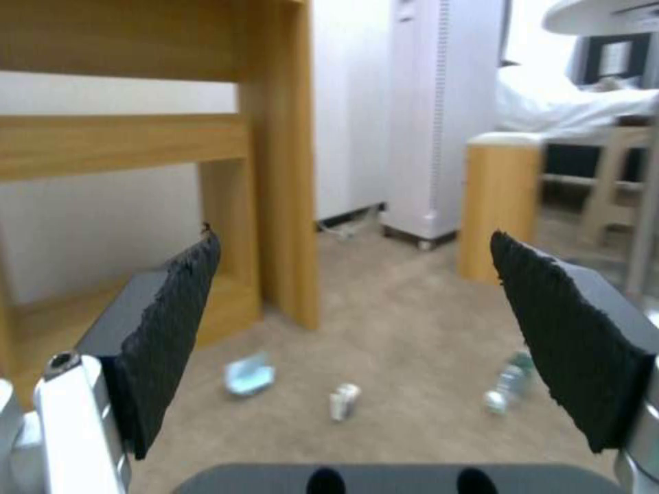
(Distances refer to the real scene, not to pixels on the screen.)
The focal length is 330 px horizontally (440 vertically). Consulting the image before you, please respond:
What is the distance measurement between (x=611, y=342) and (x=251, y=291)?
3.302 feet

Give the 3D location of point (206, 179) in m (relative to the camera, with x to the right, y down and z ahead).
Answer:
(-0.436, -0.178, 1.158)

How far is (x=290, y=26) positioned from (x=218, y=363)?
27.10 inches

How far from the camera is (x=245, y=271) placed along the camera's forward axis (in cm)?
104.4

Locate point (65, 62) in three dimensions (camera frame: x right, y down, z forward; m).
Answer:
(-0.653, -0.341, 0.804)

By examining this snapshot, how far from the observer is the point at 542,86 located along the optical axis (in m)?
2.060

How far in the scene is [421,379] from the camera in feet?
2.691

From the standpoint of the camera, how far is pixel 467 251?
127.9 centimetres

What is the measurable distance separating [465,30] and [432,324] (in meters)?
0.991

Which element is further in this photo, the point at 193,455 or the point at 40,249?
the point at 40,249

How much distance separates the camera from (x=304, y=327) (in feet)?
3.346

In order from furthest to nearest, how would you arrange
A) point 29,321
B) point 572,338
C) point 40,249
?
point 40,249 > point 29,321 > point 572,338

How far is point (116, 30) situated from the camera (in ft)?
2.802

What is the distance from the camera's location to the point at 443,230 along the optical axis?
156.3 centimetres

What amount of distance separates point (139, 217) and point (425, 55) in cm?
123.7

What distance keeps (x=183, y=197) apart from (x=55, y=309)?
1.734 feet

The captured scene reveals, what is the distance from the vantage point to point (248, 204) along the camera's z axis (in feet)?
3.172

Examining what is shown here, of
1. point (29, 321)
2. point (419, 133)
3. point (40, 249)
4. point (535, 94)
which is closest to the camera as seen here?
point (29, 321)

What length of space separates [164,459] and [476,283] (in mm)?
1091

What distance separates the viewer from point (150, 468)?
0.622m

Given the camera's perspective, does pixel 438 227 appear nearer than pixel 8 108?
No

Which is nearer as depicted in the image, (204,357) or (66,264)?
(204,357)

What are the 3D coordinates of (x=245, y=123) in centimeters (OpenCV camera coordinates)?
(-24.0, -25.8, 92.2)
